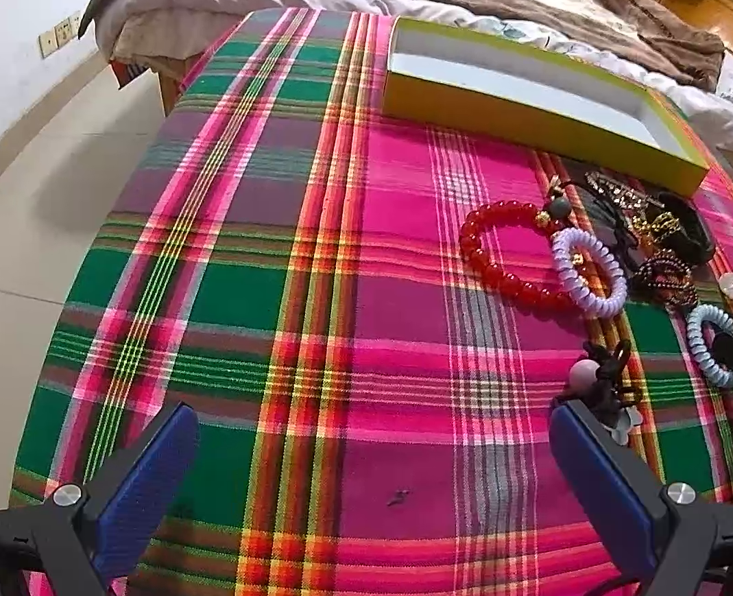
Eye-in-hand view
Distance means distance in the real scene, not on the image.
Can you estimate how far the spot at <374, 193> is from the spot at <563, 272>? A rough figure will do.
Roughly 4 inches

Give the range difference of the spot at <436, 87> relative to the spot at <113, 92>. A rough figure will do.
Roughly -37 inches

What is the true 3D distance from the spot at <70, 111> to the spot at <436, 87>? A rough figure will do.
Roughly 58 inches

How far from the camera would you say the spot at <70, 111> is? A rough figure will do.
Roughly 44 inches

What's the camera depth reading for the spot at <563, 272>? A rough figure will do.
Roughly 7 inches

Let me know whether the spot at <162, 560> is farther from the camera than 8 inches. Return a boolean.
False

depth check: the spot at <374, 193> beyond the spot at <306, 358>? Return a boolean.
True

